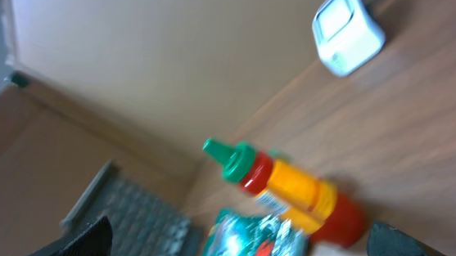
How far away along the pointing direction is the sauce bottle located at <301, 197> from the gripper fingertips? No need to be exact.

Still 13 cm.

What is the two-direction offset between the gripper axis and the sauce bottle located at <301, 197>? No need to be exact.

The gripper should go 6 cm right and 8 cm down.

